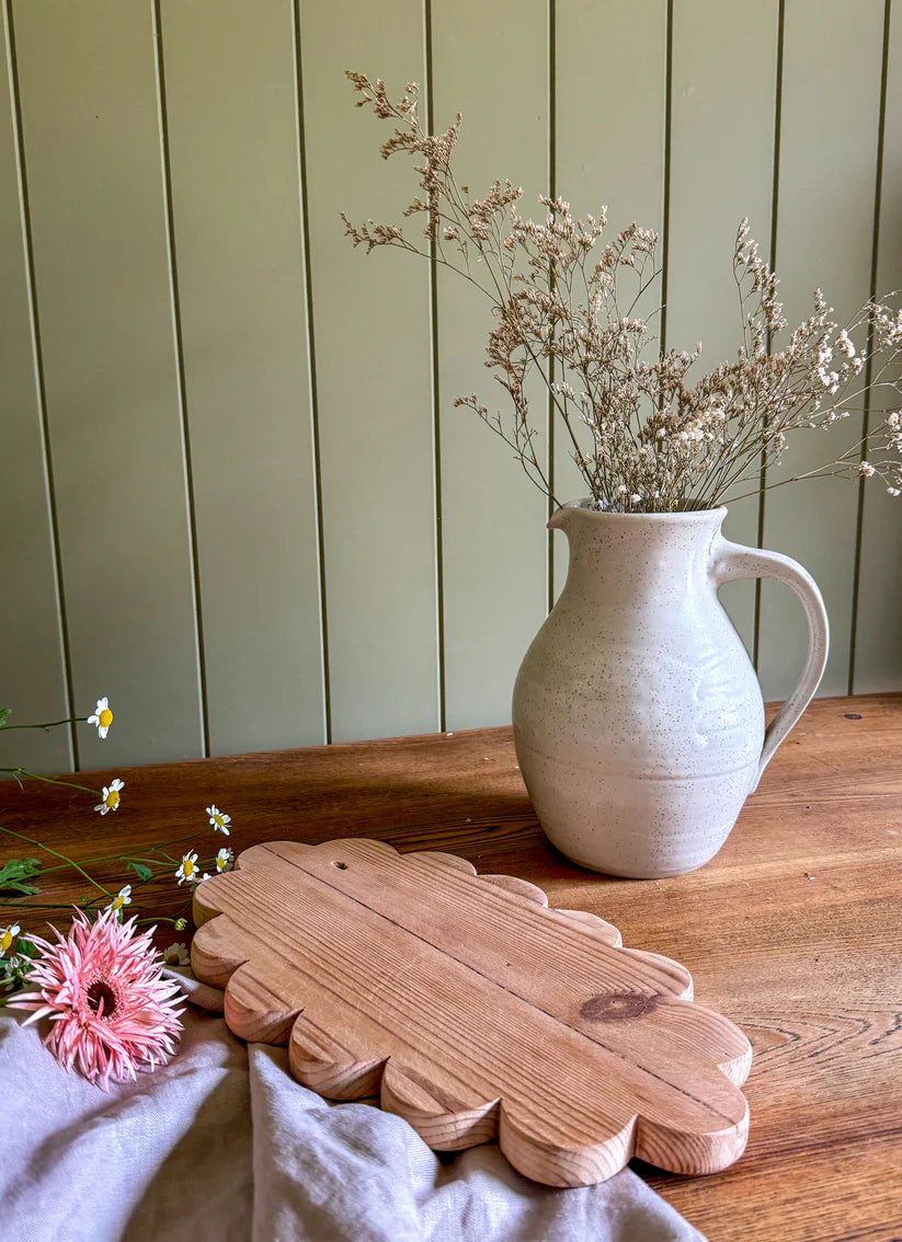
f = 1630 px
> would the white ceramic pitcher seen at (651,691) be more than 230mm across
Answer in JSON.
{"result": false}
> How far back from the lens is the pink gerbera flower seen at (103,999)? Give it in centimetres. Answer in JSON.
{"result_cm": 85.4}
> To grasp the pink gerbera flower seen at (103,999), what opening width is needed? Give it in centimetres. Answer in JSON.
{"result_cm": 8.6}
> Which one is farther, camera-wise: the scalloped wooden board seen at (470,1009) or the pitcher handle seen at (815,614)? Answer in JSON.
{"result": "pitcher handle"}
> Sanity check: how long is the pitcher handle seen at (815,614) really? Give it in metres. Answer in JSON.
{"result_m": 0.156}
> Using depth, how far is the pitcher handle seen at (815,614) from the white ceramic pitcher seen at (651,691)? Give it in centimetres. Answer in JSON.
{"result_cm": 13.9}
